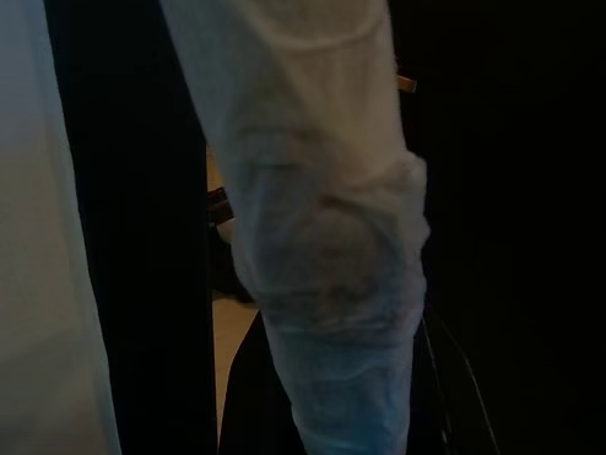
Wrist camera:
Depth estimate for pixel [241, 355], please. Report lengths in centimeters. 7.8 cm
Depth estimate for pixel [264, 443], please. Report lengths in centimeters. 6.7 cm
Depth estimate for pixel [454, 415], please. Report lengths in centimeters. 6.9 cm
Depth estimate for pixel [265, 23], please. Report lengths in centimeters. 6.5 cm
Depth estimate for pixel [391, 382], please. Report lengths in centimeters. 6.1 cm
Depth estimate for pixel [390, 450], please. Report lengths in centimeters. 6.4 cm
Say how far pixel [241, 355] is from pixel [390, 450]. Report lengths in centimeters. 2.7 cm
